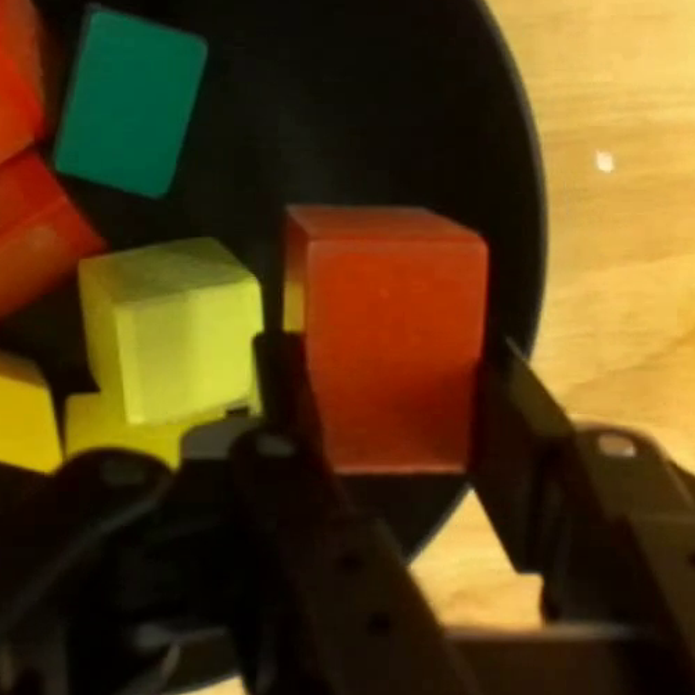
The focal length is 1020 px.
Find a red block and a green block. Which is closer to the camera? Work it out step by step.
Red block: at (395, 344), depth ≈ 15.6 cm
Green block: at (133, 100), depth ≈ 20.1 cm
Depths: 15.6 < 20.1
Closer: red block
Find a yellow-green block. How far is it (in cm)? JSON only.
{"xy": [179, 350], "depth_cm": 21.0}
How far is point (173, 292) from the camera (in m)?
0.21
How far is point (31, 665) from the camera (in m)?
0.10
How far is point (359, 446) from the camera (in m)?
0.16
